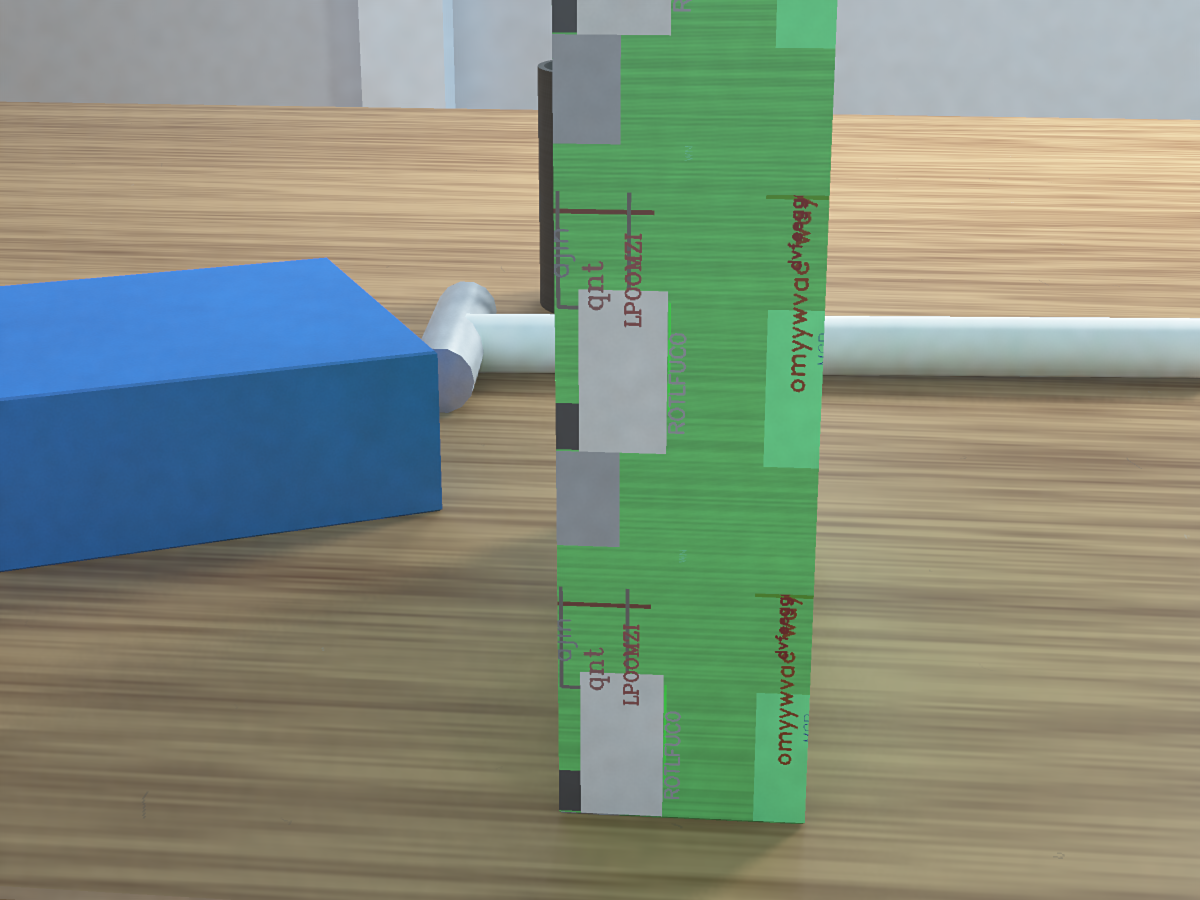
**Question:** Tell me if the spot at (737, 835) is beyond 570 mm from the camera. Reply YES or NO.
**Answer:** NO

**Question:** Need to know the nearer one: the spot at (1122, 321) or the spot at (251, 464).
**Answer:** the spot at (251, 464)

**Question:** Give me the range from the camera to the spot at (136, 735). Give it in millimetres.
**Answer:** 479 mm

